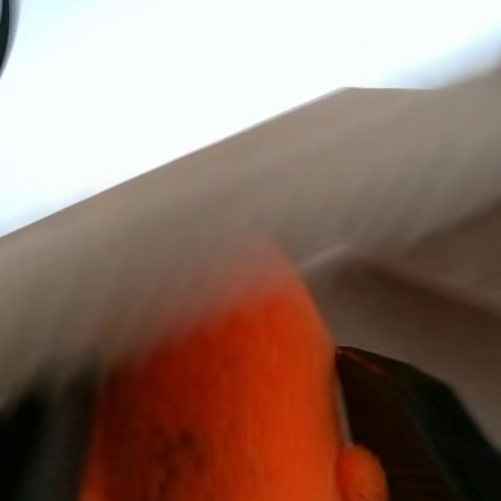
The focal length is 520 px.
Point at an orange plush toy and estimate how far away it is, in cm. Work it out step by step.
Position in the image: (207, 460)
Edges: (90, 448), (362, 448)
Apparent span = 362 - 90 = 272 px
Real span ≈ 4.3 cm
Distance = focal length · real span / apparent span = 520 · 4.3 / 272 = 8.2 cm
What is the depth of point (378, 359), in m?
0.08
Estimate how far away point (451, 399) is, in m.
0.07
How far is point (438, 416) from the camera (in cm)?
6.9
